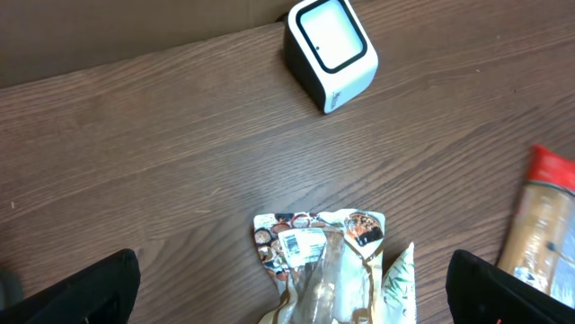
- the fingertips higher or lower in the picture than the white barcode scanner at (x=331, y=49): lower
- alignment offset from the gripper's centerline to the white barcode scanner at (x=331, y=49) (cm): right 5 / up 4
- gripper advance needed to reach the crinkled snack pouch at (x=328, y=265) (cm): 16
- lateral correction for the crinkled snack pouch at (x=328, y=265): right
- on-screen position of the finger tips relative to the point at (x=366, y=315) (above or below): above
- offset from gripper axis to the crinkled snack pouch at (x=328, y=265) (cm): right 4 / down 16
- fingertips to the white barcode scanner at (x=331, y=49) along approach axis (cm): 30
